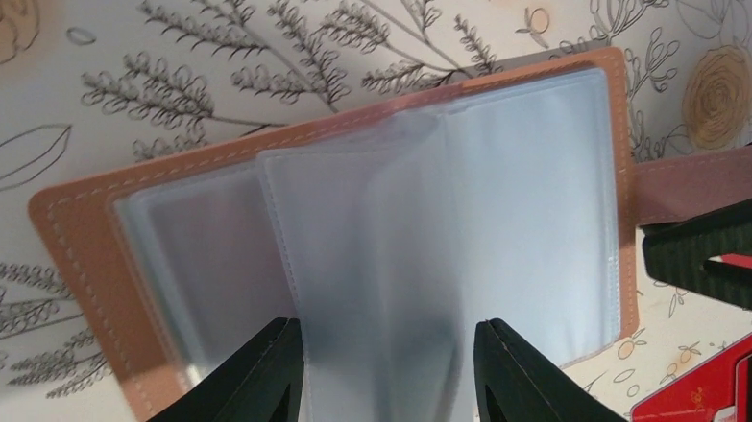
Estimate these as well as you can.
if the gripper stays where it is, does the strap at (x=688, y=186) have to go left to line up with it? Yep.
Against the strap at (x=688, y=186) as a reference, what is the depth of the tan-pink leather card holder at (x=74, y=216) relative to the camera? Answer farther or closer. closer
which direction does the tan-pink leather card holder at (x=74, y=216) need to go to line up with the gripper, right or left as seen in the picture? right
